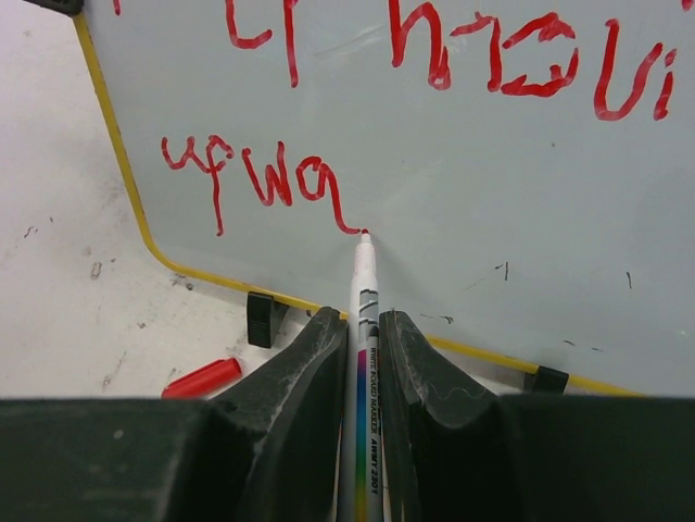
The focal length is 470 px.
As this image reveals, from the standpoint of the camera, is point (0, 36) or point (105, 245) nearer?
point (105, 245)

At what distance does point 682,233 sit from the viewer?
152 millimetres

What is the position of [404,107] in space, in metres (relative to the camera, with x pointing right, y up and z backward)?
(0.020, 0.054, -0.164)

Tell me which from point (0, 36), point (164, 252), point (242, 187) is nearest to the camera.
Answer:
point (242, 187)

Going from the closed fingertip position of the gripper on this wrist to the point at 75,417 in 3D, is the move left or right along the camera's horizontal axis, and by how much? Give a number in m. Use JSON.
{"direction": "left", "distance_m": 0.023}

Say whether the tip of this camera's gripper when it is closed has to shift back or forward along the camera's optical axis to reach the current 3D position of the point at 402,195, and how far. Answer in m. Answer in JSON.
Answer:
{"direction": "forward", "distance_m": 0.036}

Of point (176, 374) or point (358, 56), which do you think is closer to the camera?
point (358, 56)

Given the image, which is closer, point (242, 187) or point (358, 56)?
point (358, 56)

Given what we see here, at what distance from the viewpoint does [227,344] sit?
0.874ft

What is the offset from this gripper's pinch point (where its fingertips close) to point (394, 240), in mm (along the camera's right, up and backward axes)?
(16, 27, -51)

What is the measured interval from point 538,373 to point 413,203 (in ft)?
0.32

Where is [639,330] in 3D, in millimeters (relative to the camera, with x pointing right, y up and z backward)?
(116, -27, -180)

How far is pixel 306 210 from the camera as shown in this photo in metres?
0.21

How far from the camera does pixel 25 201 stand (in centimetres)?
32.7

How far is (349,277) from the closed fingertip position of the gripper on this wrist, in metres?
0.07

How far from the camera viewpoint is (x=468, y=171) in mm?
169

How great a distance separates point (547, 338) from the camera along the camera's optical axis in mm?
200

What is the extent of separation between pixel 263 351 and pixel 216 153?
0.11 metres

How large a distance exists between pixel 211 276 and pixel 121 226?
0.297 feet

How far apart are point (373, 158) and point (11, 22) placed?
408 mm

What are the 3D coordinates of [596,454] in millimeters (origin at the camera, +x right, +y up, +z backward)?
(16, -12, -29)

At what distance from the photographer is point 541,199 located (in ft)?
0.54

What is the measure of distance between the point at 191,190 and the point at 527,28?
6.35 inches

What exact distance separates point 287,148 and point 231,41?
1.71 inches

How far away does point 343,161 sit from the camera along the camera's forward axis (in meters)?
0.19

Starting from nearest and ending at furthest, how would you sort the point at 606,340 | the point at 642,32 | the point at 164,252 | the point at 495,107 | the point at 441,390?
1. the point at 441,390
2. the point at 642,32
3. the point at 495,107
4. the point at 606,340
5. the point at 164,252

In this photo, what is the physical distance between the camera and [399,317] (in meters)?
0.12
